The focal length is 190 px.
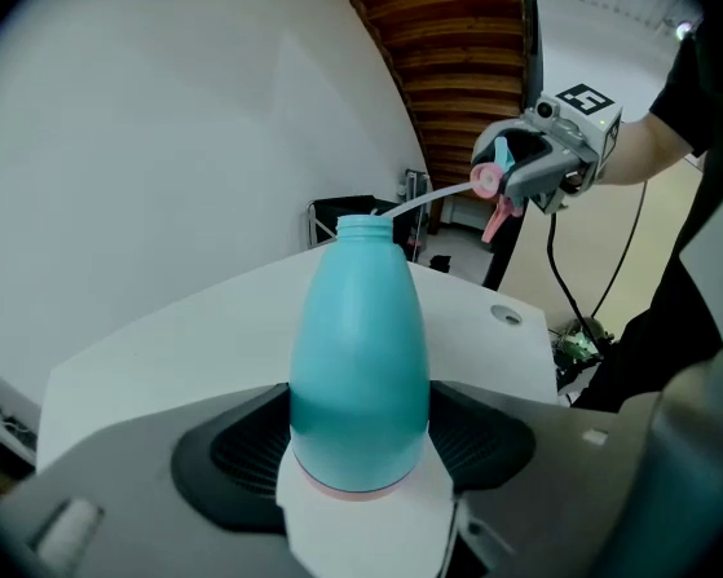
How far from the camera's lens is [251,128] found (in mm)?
756

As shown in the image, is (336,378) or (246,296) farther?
(246,296)

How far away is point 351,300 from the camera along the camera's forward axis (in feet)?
0.226

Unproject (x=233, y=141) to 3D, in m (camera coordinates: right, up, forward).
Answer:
(-0.629, 0.728, 0.721)

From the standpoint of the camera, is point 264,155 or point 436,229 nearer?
point 264,155

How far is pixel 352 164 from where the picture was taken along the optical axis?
1.449 meters

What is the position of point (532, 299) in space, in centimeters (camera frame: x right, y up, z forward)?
(152.8, -9.1, 141.9)

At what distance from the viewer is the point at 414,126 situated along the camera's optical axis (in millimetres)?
1942

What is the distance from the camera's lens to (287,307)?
0.325 metres

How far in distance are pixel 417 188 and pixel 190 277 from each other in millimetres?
2297

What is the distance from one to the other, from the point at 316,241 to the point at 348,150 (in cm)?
78.5

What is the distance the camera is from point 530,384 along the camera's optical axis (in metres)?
0.196

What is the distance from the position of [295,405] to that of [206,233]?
1.089 metres

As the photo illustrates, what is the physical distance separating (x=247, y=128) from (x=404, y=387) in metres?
1.242

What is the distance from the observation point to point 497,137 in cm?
14.2

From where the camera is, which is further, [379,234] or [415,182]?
[415,182]

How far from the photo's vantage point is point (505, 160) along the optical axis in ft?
0.454
